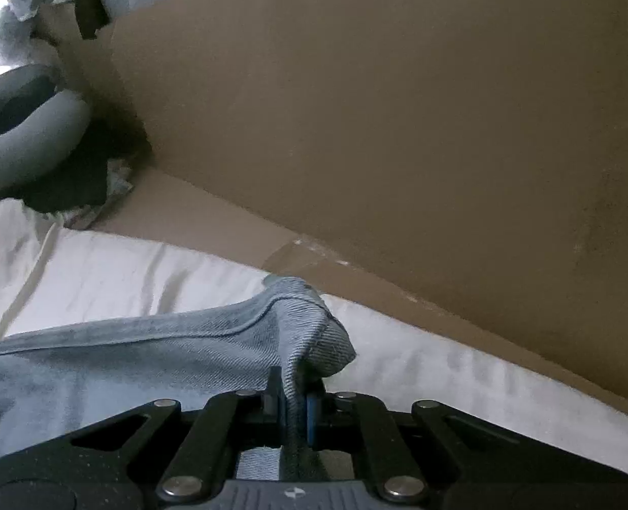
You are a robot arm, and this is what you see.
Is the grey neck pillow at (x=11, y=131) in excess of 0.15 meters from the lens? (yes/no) yes
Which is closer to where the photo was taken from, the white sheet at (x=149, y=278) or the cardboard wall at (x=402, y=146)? the cardboard wall
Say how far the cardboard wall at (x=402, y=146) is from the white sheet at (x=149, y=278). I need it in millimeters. 214 millimeters
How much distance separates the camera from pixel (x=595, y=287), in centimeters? 16.2 centimeters
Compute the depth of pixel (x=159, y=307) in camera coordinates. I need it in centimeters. 25.8 centimeters
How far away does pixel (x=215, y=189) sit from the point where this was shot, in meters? 0.399 meters
